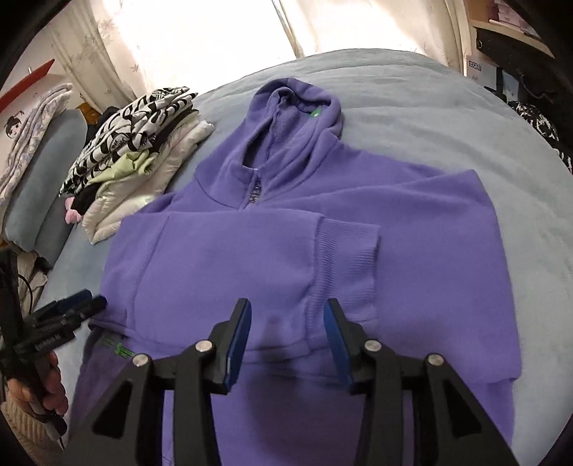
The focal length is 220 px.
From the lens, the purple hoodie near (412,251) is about 153 mm away.
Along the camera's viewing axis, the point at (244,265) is 184 mm out.
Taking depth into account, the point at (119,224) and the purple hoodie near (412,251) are 474 mm apart.
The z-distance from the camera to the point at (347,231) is 176 mm.
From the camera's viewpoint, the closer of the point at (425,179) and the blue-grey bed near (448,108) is the point at (425,179).
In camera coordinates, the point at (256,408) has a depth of 124 mm.
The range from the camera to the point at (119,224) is 340 mm.
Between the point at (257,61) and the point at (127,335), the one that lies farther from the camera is the point at (257,61).
